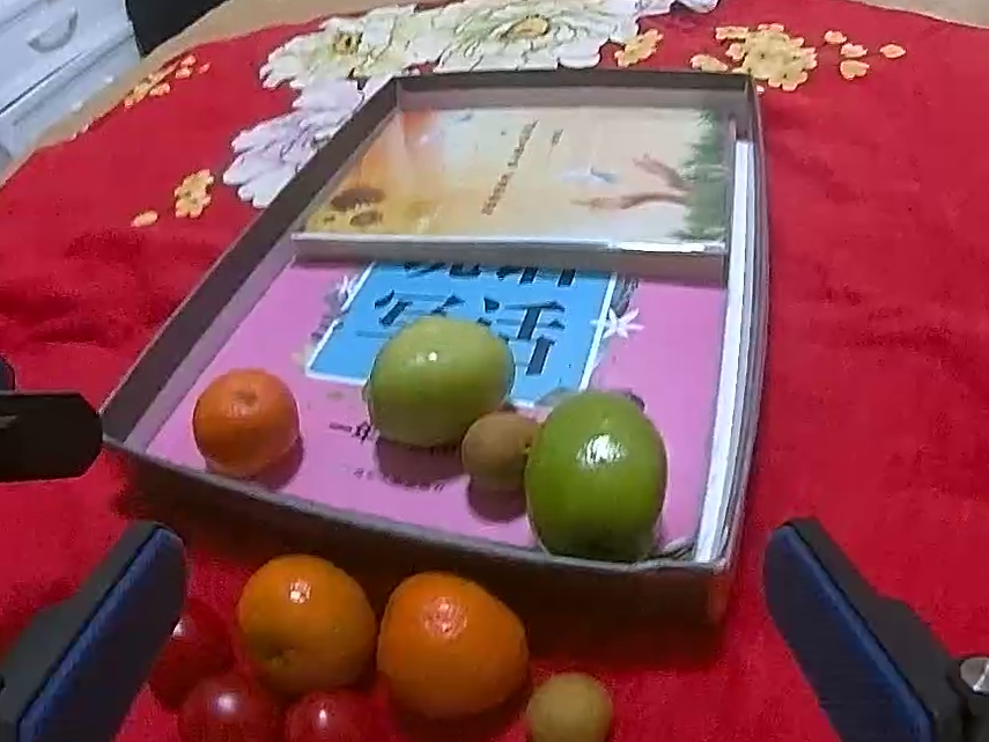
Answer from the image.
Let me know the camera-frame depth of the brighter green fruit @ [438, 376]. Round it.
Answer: Around 23cm.
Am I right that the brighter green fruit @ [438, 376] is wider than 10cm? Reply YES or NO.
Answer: NO
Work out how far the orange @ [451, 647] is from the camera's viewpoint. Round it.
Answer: Estimated at 17cm.
